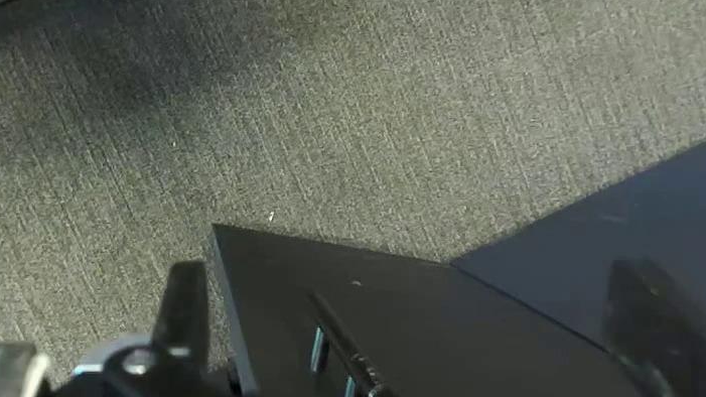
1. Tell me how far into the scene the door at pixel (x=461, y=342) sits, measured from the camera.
Roughly 0.572 metres.
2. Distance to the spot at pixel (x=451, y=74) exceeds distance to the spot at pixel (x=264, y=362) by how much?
Roughly 0.613 metres.
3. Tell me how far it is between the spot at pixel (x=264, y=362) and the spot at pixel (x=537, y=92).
Roughly 0.749 metres.
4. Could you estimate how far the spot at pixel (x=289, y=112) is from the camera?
Roughly 1.015 metres.
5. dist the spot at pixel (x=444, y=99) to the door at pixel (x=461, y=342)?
Roughly 0.539 metres.
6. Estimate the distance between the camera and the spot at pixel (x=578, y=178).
Roughly 1.096 metres.
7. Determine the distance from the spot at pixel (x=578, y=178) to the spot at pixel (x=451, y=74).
Roughly 0.240 metres.
